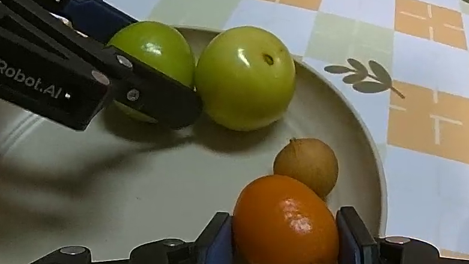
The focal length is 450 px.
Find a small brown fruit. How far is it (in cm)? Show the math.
Pixel: (308, 162)
Endpoints: (282, 149), (337, 177)
Size in pixels = sqrt((337 - 282)**2 + (177 - 149)**2) = 62 px
Real size ~ 2.4 cm
Depth = focal length * real size / size in pixels = 450 * 2.4 / 62 = 17.4 cm
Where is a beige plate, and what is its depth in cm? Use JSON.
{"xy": [21, 186], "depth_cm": 17.9}
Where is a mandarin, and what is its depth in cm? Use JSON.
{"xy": [284, 229], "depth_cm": 12.7}
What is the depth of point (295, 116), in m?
0.216
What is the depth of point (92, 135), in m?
0.206
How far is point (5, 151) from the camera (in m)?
0.188
